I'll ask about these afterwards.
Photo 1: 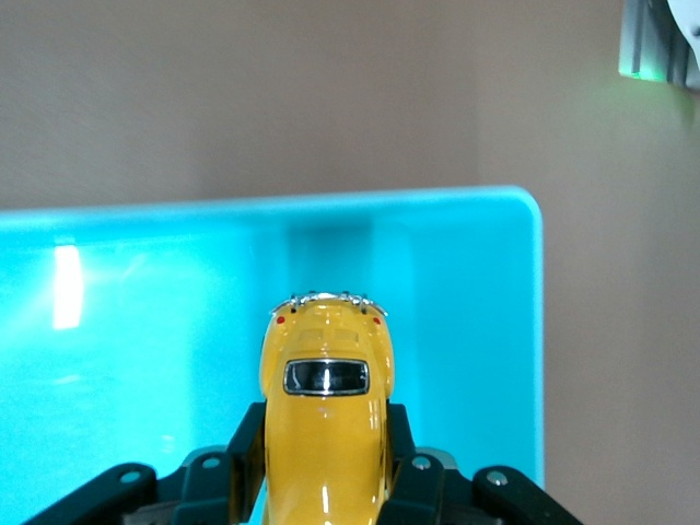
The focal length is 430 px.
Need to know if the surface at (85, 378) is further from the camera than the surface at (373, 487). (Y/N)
Y

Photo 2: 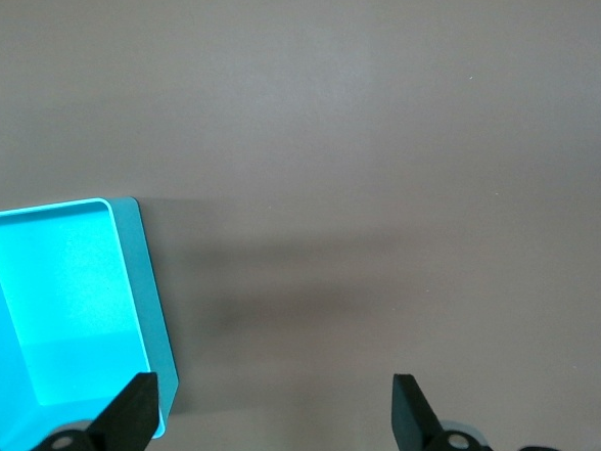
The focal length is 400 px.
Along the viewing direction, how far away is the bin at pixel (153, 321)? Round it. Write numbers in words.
Fifty-four centimetres

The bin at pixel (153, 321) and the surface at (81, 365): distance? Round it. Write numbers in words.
Seventeen centimetres

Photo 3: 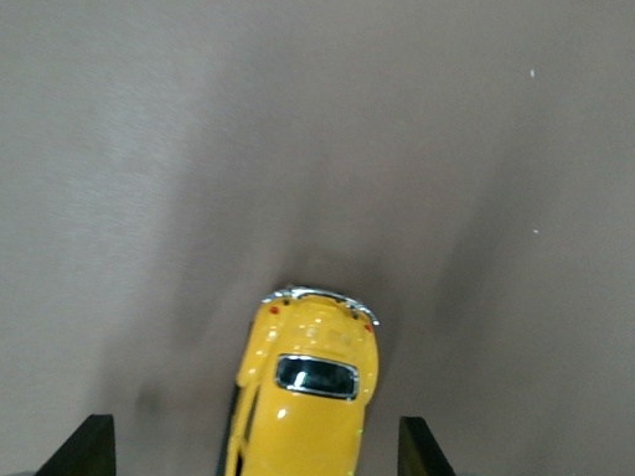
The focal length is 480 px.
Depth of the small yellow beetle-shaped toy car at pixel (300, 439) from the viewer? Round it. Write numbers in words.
Fourteen centimetres

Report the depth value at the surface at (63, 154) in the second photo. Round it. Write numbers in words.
Fifty-four centimetres

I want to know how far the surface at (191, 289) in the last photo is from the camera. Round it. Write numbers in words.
Sixteen centimetres

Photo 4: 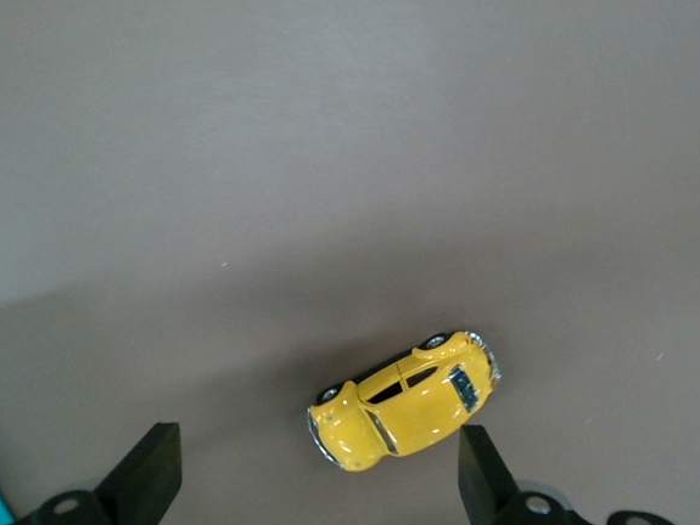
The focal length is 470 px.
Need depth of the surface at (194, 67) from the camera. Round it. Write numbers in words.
Twenty-four centimetres

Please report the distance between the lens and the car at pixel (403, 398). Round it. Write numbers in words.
Twenty-five centimetres

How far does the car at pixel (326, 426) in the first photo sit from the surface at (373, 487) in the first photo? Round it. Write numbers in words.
Two centimetres

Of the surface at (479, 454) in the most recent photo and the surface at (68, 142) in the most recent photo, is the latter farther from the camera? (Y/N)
Y

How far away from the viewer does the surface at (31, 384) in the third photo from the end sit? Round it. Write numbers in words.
Sixty centimetres

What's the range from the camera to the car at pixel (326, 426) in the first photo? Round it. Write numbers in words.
Twelve centimetres

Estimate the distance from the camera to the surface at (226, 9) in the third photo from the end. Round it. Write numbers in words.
Fifty-one centimetres

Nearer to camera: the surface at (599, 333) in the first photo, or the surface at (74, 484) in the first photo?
The surface at (74, 484) in the first photo

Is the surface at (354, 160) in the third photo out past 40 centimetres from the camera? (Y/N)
N

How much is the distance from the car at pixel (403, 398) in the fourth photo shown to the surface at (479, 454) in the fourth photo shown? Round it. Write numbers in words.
Twelve centimetres

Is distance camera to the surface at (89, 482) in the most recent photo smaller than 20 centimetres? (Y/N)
N

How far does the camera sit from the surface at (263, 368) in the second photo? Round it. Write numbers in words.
Sixty-one centimetres

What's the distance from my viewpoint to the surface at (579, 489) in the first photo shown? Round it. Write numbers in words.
Thirty-three centimetres

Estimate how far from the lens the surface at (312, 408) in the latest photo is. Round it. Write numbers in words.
Twenty-seven centimetres

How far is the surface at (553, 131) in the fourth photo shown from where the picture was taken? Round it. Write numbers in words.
Twenty-five centimetres

